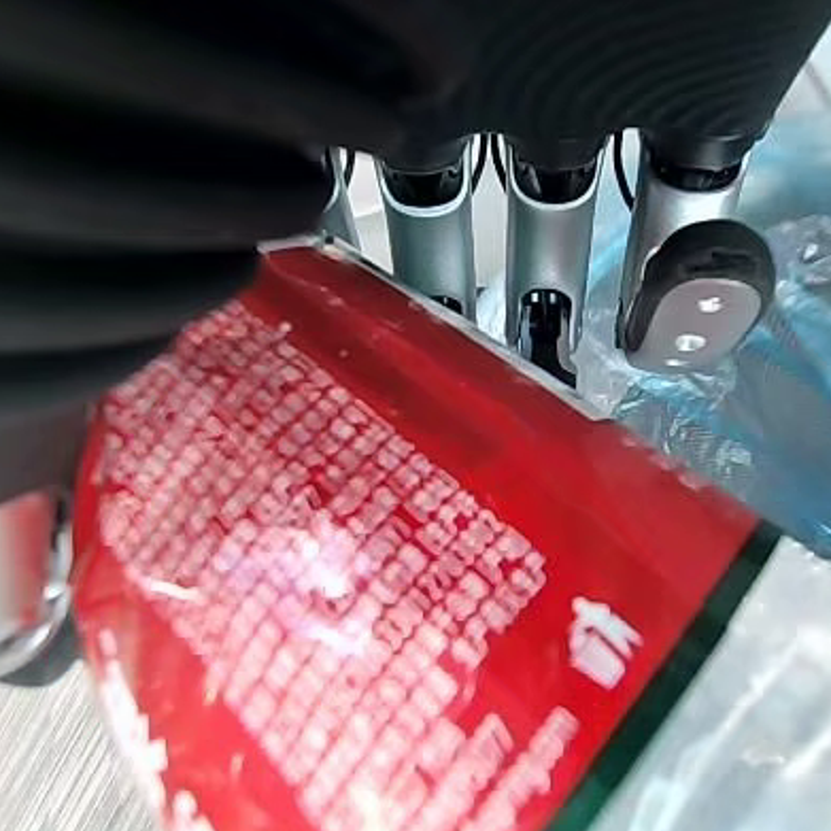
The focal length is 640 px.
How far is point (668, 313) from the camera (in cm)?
11.5
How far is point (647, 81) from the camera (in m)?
0.067
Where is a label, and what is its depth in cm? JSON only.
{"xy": [347, 553], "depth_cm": 6.9}
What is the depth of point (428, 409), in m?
0.079
